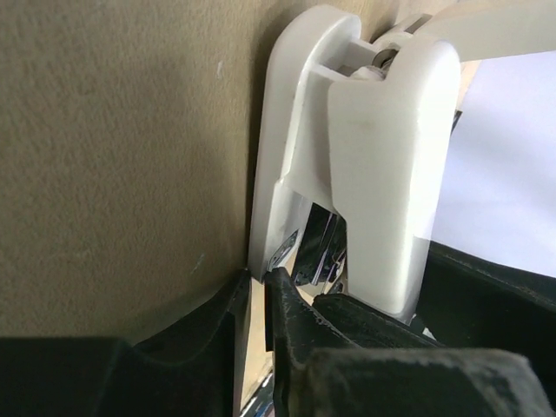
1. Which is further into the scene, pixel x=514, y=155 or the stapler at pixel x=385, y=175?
Pixel x=514, y=155.
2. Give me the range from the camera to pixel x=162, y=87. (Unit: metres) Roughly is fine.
0.07 m.
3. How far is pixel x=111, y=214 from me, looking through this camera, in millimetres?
74 mm.
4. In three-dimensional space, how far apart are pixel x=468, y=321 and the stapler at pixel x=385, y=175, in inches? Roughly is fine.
3 in.
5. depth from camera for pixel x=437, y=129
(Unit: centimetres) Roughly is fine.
8 cm.
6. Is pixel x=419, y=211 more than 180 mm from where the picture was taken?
No.
